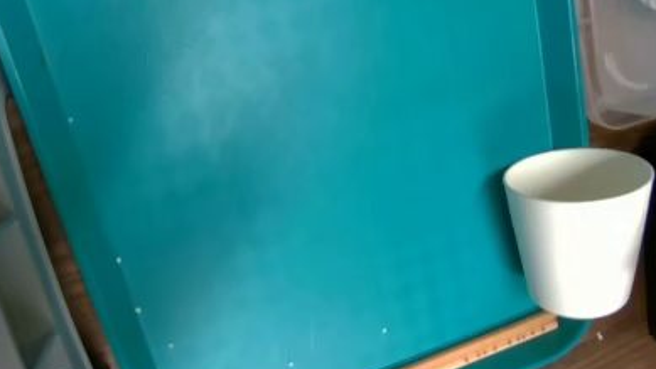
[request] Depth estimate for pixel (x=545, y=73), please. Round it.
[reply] 14 in
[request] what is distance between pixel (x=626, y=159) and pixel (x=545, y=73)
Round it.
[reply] 3 in
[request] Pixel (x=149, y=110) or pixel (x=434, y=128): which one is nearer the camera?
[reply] pixel (x=149, y=110)
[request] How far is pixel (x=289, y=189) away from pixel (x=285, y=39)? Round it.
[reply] 3 in
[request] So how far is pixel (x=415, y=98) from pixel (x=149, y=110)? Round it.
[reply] 6 in
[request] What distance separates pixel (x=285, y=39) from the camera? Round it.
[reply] 12 in
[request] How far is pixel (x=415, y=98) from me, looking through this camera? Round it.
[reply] 13 in
